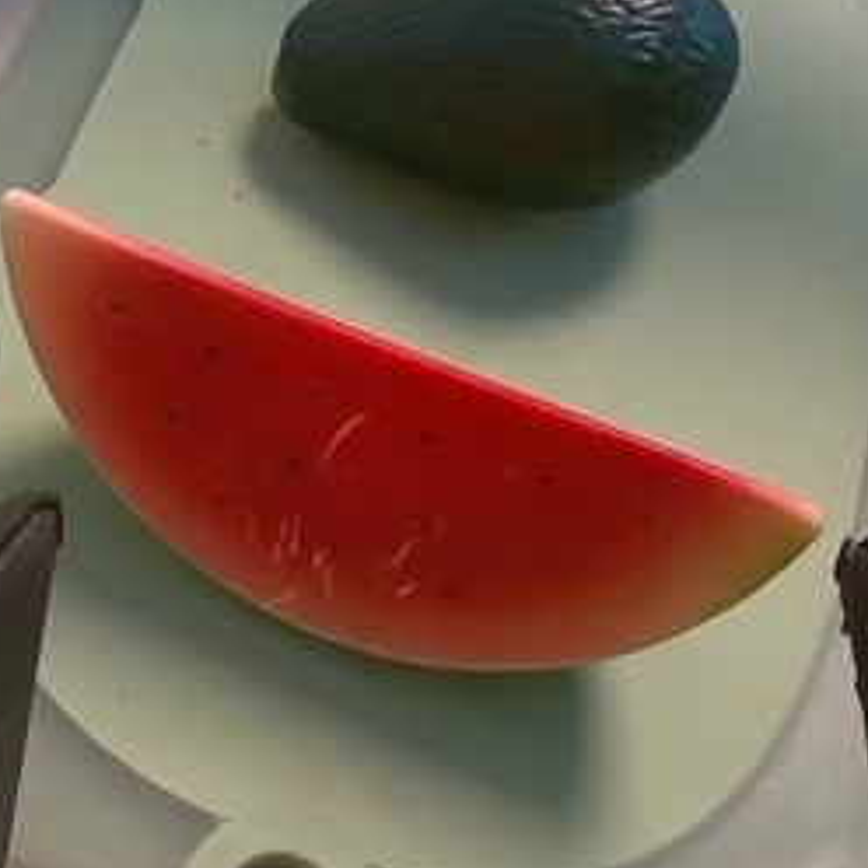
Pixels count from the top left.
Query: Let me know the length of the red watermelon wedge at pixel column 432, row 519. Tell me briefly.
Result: Probably 10.1 cm.
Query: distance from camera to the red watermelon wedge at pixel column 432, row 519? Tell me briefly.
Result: Somewhere near 19.4 cm.
